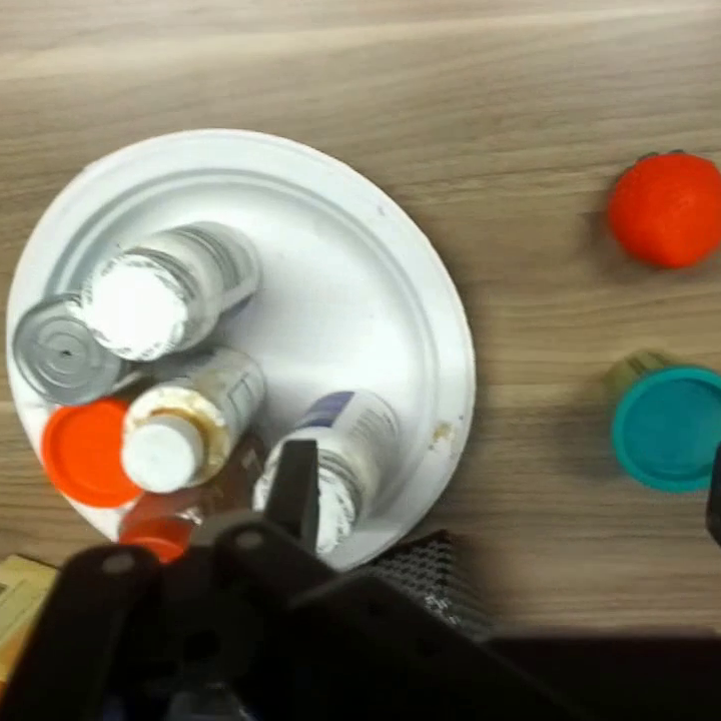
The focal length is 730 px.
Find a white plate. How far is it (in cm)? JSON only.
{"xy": [350, 323], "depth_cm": 34.0}
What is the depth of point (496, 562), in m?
0.367
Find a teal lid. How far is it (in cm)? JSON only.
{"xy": [680, 409], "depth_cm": 28.3}
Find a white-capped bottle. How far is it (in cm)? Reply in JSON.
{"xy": [177, 281], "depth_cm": 26.0}
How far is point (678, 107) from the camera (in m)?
0.300
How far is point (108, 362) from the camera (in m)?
0.291
